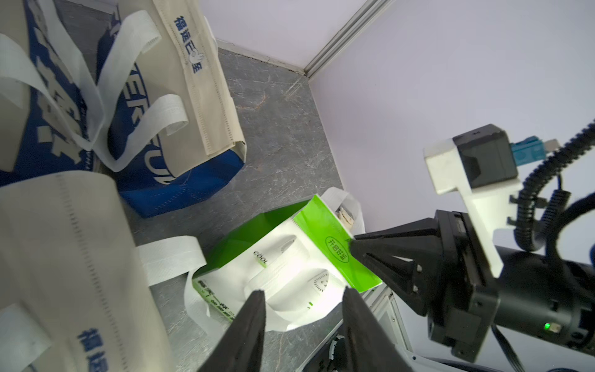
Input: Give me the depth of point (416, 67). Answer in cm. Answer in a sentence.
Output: The distance from the camera to point (416, 67) is 56.7 centimetres.
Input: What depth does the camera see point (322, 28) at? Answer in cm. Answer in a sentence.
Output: As far as I can tell, point (322, 28) is 63.3 centimetres from the camera.
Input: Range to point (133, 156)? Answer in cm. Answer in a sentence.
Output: The camera sees point (133, 156) at a depth of 20.9 centimetres.
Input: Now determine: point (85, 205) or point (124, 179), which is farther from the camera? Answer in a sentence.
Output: From the camera's viewpoint, the farther of point (85, 205) and point (124, 179) is point (124, 179).
